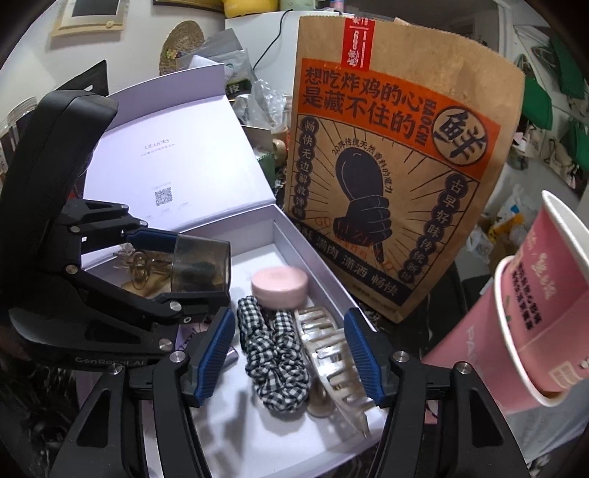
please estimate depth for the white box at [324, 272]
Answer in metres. 0.178 metres
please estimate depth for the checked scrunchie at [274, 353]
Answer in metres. 0.131 metres
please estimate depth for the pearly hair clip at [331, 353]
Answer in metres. 0.122 metres
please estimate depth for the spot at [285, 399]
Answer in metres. 0.111 metres
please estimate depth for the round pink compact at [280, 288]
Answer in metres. 0.182 metres
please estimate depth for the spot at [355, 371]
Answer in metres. 0.112 metres
